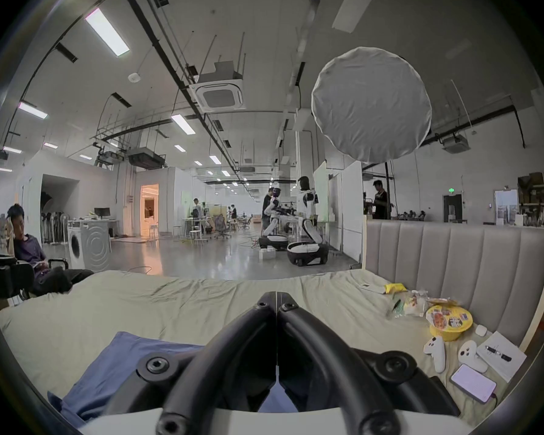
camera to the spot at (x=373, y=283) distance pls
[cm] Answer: 79.8
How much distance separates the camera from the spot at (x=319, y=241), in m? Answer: 2.927
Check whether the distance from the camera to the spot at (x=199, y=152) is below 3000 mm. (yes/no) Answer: No.
